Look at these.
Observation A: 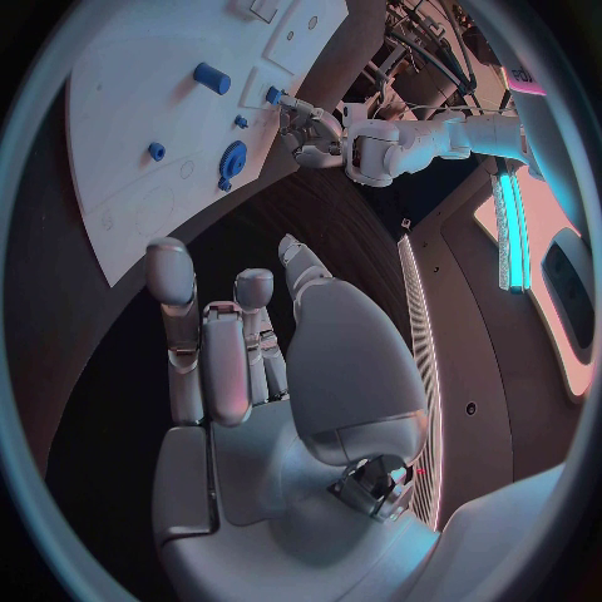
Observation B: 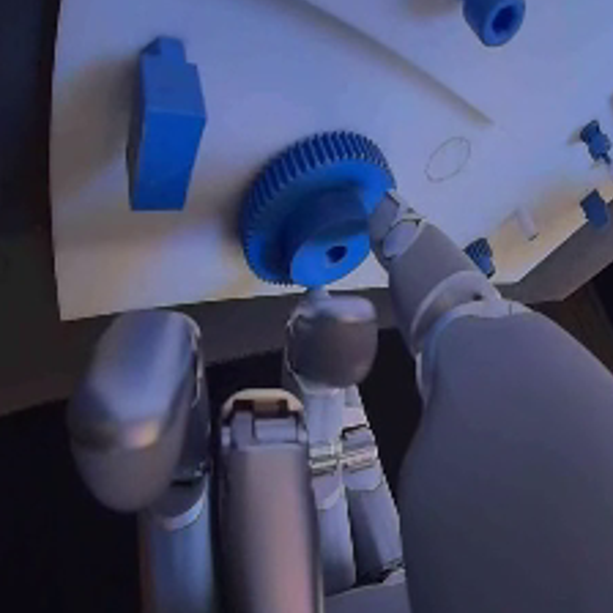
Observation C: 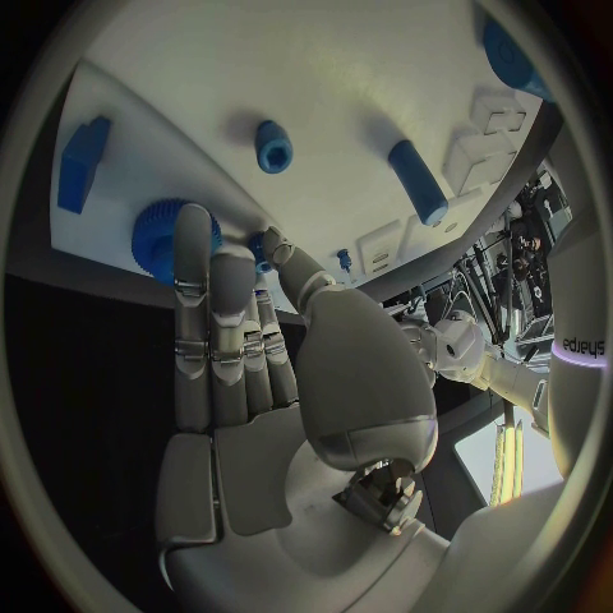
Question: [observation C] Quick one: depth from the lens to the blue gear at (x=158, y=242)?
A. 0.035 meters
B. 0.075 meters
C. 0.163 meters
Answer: B

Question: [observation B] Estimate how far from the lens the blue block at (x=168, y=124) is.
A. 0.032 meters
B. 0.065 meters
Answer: B

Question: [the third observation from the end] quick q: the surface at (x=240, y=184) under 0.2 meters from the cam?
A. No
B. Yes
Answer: A

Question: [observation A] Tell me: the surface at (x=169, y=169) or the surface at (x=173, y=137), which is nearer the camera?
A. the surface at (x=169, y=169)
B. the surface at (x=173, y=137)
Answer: B

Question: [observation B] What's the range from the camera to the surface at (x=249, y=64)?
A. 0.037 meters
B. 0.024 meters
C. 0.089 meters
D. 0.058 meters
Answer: C

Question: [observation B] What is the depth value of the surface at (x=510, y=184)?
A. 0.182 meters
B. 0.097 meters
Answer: A

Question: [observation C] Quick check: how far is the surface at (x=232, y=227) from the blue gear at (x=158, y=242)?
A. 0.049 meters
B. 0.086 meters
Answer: A

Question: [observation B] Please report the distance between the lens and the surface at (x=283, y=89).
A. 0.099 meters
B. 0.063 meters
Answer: A

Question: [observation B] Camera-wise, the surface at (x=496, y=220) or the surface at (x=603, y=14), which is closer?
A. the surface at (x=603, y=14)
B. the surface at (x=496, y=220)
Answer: A

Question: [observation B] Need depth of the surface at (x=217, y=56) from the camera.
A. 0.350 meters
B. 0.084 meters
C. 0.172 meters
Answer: B

